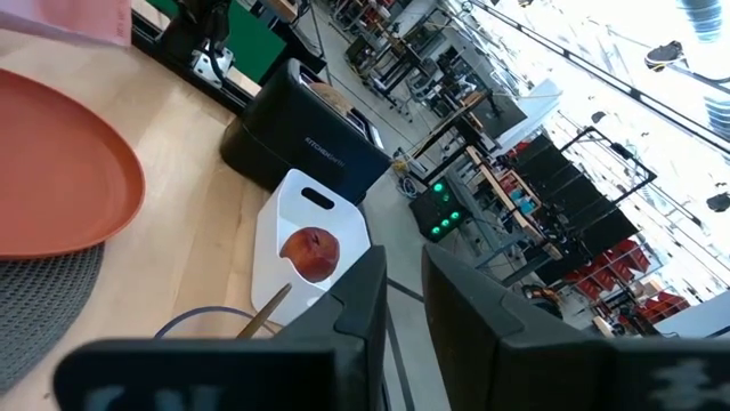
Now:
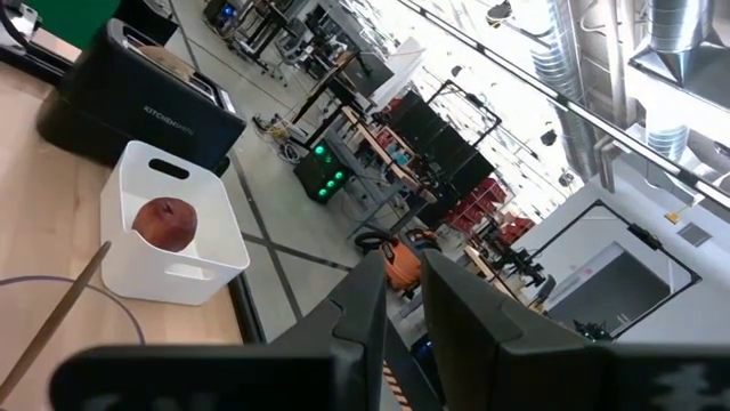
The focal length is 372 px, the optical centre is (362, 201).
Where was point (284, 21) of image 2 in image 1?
[418, 60]
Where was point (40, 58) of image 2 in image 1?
[230, 91]
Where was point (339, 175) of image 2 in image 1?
[455, 215]
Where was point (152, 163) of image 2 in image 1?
[304, 192]
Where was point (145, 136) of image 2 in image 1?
[302, 165]
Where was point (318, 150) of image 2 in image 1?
[437, 187]
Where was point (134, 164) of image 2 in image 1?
[290, 191]
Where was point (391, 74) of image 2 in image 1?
[524, 117]
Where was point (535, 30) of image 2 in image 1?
[714, 75]
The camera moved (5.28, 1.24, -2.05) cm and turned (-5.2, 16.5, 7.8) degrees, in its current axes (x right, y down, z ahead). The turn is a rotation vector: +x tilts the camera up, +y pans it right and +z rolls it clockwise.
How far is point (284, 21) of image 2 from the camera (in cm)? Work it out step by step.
Match in image 1: (418, 60)
Lens distortion: small
With the camera's turn undone = (418, 60) rotated by (5.2, -16.5, -7.8) degrees = (287, 20)
Disparity in x = 287 − 284 = 3 px, too small to triangulate
Estimated depth ≈ 434.1 cm
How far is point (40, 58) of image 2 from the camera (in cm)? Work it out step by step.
Match in image 1: (230, 91)
Lens distortion: small
With the camera's turn undone = (230, 91) rotated by (5.2, -16.5, -7.8) degrees = (64, 61)
Disparity in x = 64 − 40 = 24 px
Pixels from centre = 64 − 362 = -298 px
Depth = (focal length × move right − pixels from centre × move ahead) ÷ disparity = (372 × 5.28 − (-298) × (-2.05)) ÷ 24 = (1964.16 − 610.9) ÷ 24 = 1353.26 ÷ 24 = 56.4 cm
